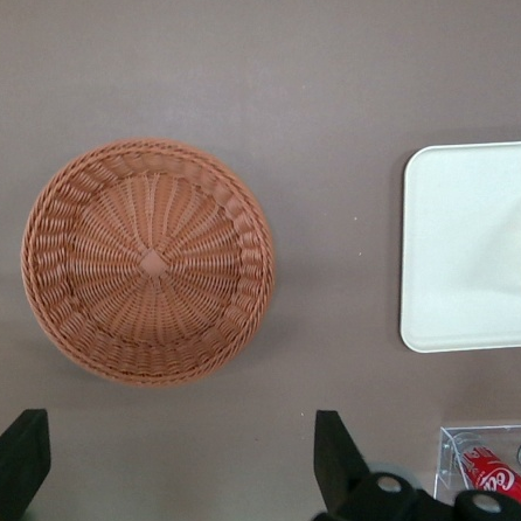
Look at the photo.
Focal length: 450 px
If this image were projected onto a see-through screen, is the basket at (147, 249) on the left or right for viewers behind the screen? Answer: right
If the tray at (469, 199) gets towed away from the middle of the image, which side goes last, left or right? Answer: left
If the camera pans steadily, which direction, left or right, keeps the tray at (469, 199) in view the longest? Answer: right
